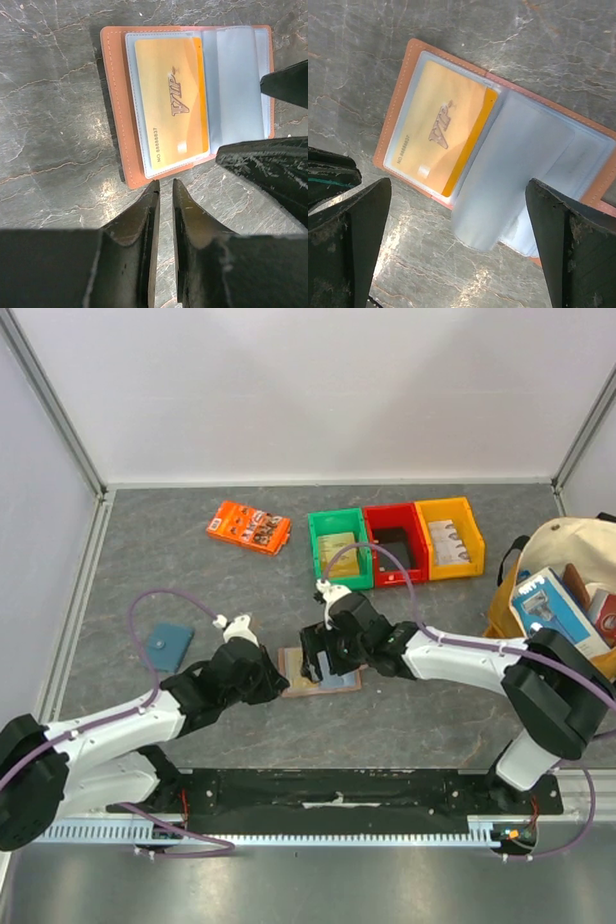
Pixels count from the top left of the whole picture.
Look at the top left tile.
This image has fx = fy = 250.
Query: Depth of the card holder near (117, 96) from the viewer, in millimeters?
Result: Approx. 158 mm.
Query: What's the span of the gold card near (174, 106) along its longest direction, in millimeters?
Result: Approx. 86 mm.
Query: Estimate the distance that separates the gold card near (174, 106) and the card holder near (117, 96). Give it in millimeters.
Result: Approx. 42 mm.
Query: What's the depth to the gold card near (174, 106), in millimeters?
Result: Approx. 177 mm.
